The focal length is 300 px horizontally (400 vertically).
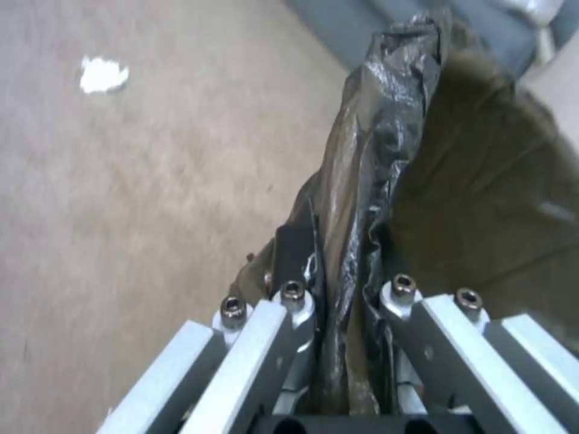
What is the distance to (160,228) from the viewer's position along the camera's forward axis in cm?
45.9

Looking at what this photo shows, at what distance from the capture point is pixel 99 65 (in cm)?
58.8

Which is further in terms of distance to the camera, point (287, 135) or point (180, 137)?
point (287, 135)

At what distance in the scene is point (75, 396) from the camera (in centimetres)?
31.4

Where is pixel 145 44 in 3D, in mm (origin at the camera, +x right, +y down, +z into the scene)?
(-334, -308, 676)

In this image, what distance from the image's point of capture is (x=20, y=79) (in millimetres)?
505

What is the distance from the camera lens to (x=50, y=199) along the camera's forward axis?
418 millimetres

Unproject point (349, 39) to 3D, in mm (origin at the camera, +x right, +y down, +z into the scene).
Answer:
(190, -434, 929)

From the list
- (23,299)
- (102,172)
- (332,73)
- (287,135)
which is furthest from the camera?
(332,73)

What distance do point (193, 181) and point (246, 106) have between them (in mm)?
235

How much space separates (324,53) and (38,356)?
3.111 feet

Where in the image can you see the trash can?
(374, 150)

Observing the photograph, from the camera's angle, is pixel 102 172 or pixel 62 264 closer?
pixel 62 264

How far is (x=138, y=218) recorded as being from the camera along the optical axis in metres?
0.45

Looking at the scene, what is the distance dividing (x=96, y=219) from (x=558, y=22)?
1.43 meters

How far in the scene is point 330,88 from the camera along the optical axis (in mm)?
884

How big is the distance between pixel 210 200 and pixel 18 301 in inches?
10.71

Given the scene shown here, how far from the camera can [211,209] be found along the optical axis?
51.3cm
